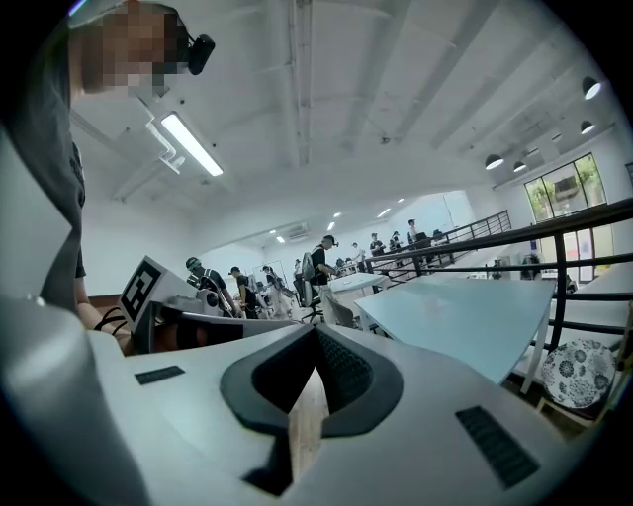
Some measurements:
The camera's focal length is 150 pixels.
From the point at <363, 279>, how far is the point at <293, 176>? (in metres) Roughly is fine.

2.6 meters or so.

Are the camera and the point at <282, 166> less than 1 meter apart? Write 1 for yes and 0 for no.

0

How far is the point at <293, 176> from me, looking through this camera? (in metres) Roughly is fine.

About 3.2 meters.

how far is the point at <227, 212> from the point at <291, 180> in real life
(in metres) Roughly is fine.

Close to 1.6 meters.

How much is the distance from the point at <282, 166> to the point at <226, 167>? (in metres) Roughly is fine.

My estimate is 1.2 meters.

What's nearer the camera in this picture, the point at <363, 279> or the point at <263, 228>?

the point at <363, 279>

